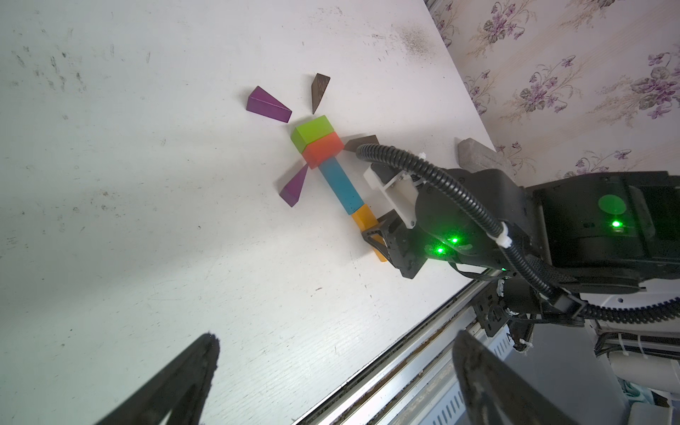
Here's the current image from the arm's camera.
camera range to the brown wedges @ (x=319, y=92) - 40.6 centimeters
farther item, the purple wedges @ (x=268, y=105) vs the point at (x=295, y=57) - the point at (x=295, y=57)
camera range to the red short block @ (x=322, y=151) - 36.6 centimeters
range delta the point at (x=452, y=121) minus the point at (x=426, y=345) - 21.1 centimeters
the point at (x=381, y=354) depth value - 35.2 centimeters
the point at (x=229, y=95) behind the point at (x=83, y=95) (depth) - 8.0 centimeters
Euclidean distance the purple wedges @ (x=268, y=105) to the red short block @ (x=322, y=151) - 9.9 centimeters
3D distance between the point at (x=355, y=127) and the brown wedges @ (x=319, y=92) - 8.8 centimeters
